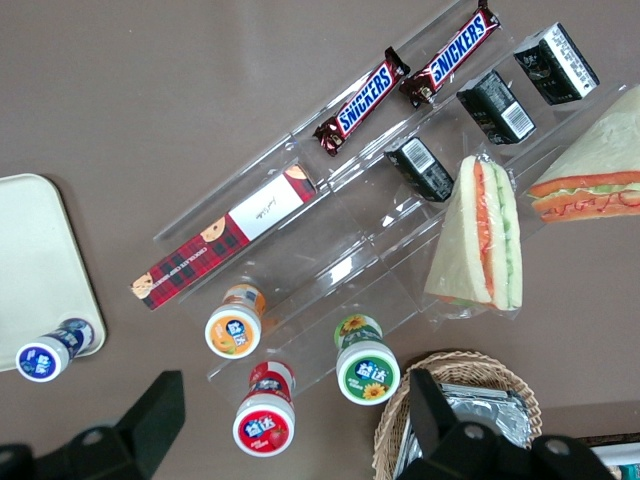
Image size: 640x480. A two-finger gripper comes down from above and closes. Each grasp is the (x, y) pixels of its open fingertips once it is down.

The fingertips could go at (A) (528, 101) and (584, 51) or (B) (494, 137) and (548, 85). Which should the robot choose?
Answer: A

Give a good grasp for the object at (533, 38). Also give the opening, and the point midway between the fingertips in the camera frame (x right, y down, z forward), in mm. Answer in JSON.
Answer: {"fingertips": [[542, 26], [563, 112]], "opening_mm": 90, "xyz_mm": [238, -177, 397]}

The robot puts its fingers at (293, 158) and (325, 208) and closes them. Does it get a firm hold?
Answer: No

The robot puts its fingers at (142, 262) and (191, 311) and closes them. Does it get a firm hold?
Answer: No

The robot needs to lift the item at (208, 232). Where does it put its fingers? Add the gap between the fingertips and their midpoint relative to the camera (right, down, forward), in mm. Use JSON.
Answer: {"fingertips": [[204, 206], [264, 254]], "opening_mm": 89, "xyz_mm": [-105, -12, 454]}

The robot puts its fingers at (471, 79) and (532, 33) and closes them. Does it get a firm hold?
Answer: No

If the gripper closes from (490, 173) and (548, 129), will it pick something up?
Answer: No

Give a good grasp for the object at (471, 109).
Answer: [[470, 138], [516, 85]]

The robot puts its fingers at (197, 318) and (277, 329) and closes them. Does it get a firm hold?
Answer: Yes

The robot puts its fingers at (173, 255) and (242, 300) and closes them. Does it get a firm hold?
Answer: No

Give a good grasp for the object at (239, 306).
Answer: [[204, 307], [270, 335]]

